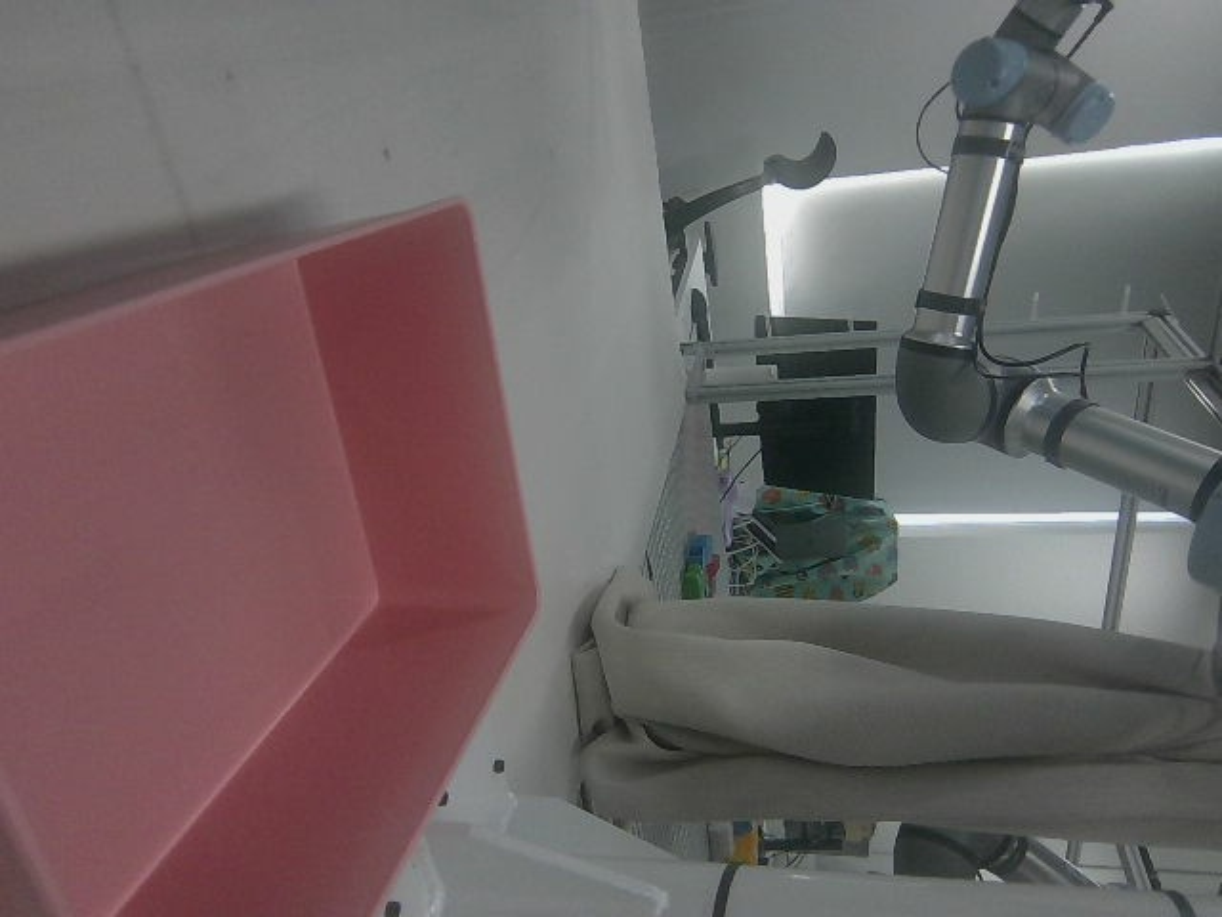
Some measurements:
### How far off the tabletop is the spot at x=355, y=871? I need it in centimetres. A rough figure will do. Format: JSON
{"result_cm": 9}

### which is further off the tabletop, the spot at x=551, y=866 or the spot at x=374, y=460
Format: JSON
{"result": "spot at x=551, y=866"}

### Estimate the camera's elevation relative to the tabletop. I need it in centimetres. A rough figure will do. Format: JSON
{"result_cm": 27}

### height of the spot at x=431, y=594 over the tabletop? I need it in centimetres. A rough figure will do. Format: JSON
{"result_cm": 4}

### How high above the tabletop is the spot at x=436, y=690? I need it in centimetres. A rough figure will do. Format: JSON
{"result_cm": 7}

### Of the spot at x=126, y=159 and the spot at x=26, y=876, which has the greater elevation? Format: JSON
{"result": "spot at x=26, y=876"}

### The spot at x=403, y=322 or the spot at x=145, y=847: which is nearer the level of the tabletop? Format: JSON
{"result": "spot at x=145, y=847"}

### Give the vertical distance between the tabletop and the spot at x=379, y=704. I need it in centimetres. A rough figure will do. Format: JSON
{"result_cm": 5}

